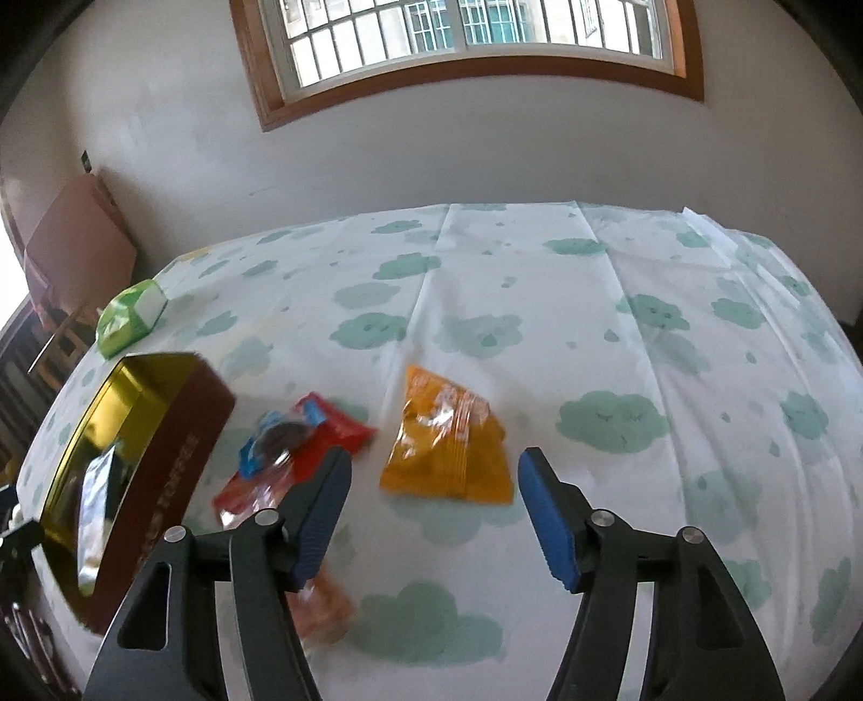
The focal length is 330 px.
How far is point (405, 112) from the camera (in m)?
0.837
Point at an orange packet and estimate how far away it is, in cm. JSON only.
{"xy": [447, 447], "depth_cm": 15.3}
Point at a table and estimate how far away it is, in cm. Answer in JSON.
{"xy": [620, 281], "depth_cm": 26.1}
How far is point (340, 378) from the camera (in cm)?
23.5
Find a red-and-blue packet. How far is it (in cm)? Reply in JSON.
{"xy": [302, 437], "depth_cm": 17.5}
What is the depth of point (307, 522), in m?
0.073
